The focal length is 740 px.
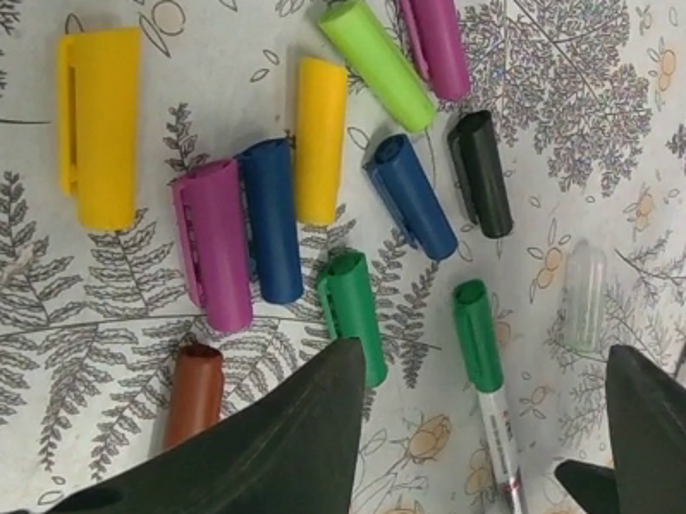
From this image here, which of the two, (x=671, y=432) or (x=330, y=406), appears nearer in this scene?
(x=671, y=432)

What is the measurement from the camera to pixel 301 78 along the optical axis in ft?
0.614

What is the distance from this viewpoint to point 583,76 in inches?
10.00

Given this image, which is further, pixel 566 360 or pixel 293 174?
pixel 566 360

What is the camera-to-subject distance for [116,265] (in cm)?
18.1

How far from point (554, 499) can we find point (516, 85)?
19.0 centimetres

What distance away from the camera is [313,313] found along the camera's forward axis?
0.709 ft

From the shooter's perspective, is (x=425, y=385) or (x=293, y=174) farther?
(x=425, y=385)

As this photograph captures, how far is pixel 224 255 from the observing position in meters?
0.184

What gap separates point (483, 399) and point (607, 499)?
7.4 centimetres

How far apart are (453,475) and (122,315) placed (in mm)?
142

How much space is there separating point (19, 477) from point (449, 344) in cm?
12.9

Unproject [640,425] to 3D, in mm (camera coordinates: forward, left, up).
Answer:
(107, -46, -26)

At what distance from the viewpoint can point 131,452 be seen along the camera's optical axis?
0.196m

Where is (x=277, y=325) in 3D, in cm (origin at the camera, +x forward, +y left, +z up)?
(21.0, 1.7, -1.9)

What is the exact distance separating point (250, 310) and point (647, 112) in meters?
0.183

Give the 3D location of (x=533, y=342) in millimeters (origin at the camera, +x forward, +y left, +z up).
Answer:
(279, -74, -34)

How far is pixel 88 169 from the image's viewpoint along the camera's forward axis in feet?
0.539

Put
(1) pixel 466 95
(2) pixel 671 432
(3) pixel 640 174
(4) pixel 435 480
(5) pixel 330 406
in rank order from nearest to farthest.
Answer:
1. (2) pixel 671 432
2. (5) pixel 330 406
3. (1) pixel 466 95
4. (4) pixel 435 480
5. (3) pixel 640 174

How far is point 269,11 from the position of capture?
0.603 feet

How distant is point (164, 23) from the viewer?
17.2 centimetres

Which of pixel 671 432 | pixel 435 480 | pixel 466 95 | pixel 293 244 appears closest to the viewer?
pixel 671 432

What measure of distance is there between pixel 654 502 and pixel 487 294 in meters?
0.147
